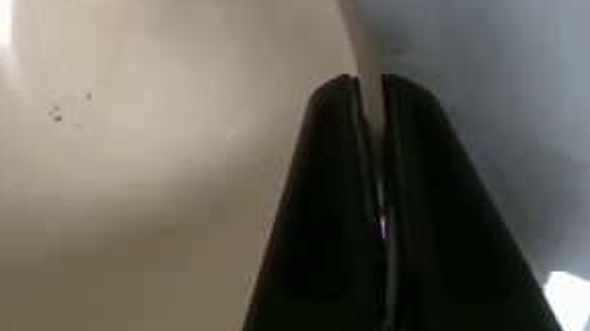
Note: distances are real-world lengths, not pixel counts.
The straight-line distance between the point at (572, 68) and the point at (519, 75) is 4.8 centimetres.
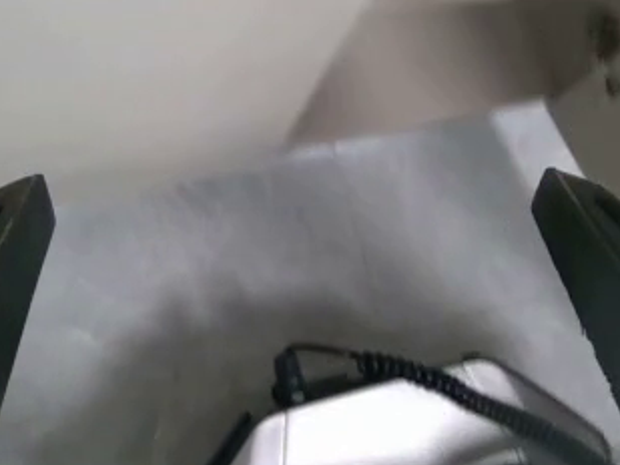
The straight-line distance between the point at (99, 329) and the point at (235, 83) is 40.0 centimetres.
